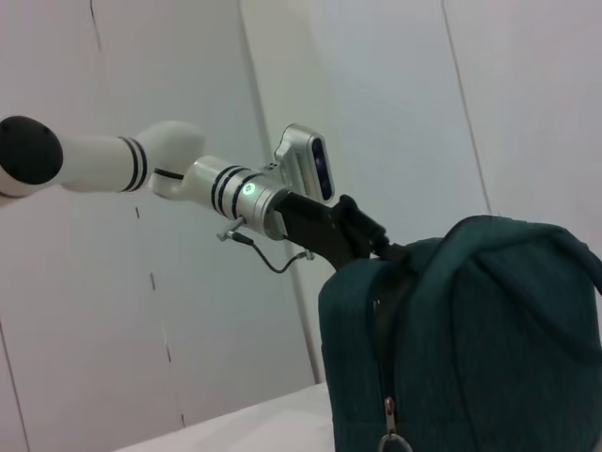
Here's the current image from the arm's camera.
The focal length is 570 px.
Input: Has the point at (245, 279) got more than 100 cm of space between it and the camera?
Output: Yes
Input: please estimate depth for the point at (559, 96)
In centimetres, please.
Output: ~60.9 cm
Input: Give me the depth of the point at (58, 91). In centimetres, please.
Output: ~135.9 cm
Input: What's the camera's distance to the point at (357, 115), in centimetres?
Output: ~95.7 cm
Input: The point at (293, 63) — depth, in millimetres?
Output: ~1128 mm
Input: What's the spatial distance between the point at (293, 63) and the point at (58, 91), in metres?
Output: ~0.606 m
